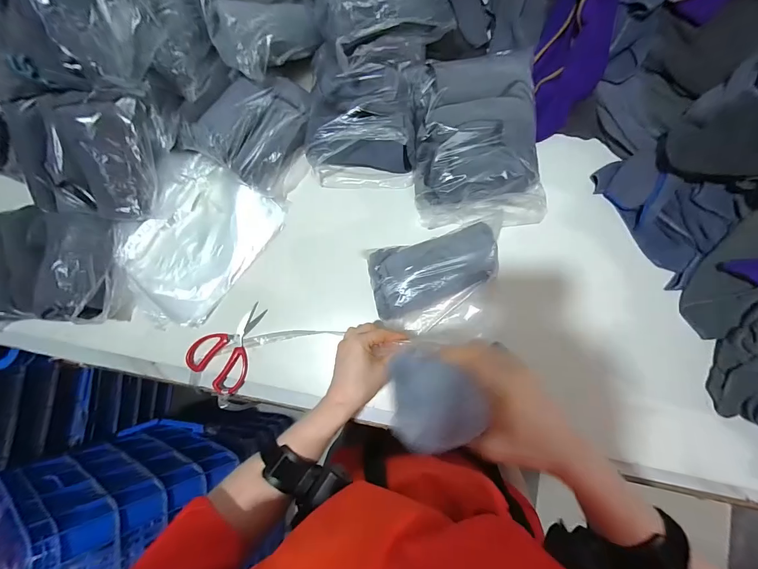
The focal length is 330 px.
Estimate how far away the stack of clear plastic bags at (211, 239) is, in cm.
53.8
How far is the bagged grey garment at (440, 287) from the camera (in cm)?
45.7
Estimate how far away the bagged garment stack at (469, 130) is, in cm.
48.8
